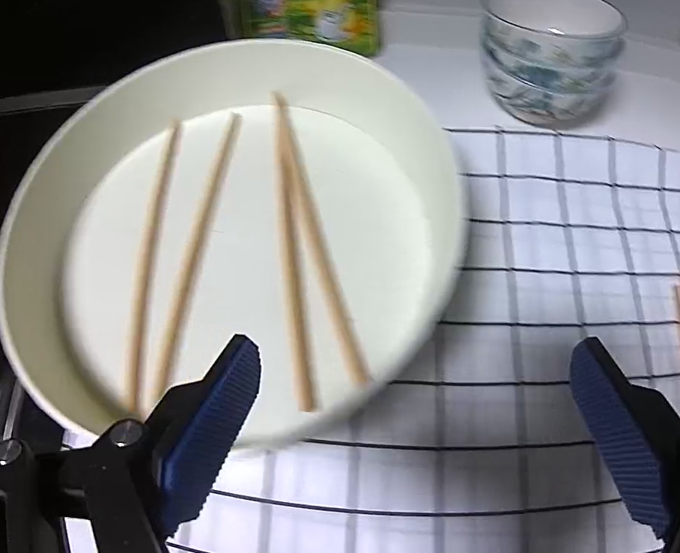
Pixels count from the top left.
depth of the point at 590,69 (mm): 272
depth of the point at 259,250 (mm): 287
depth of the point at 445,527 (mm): 220
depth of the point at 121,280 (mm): 284
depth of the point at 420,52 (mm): 415
